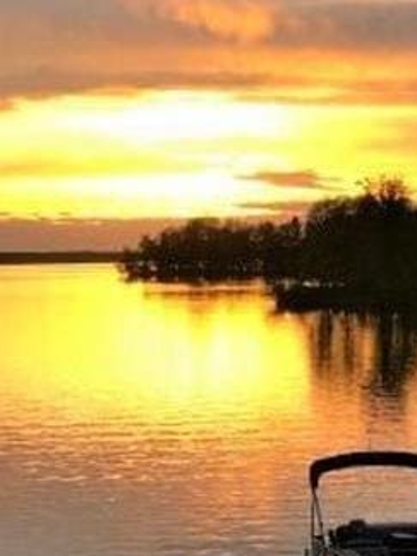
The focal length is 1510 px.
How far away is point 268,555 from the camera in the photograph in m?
47.5

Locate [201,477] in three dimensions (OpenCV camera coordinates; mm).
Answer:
(-271, 8283, 62155)

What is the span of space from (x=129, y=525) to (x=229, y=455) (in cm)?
1674

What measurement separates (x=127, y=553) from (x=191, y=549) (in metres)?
2.03

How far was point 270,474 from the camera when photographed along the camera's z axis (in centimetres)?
6273

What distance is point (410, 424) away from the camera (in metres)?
80.3

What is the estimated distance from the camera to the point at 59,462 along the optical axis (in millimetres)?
67844

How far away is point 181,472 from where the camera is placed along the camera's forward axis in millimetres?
63823

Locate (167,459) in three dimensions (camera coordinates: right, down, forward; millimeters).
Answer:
(-1857, 8222, 68114)

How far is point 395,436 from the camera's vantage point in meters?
76.2

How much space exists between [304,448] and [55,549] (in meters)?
24.4

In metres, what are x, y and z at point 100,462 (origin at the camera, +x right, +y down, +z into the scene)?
(-4.87, 8.33, 67.59)

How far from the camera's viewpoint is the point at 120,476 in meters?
63.1

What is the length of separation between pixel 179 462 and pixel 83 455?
555cm

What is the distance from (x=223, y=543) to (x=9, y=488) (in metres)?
14.5

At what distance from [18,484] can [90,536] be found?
1217 centimetres

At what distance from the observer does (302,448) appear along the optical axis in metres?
70.4

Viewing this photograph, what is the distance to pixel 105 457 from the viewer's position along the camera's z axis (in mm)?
69362
